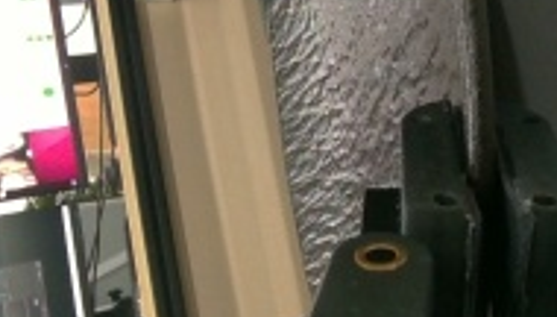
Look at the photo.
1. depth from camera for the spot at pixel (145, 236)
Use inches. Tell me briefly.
The spot at pixel (145, 236) lies at roughly 33in from the camera.
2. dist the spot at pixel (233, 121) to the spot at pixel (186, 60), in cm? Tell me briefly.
Between the spot at pixel (233, 121) and the spot at pixel (186, 60), the distance is 15cm.
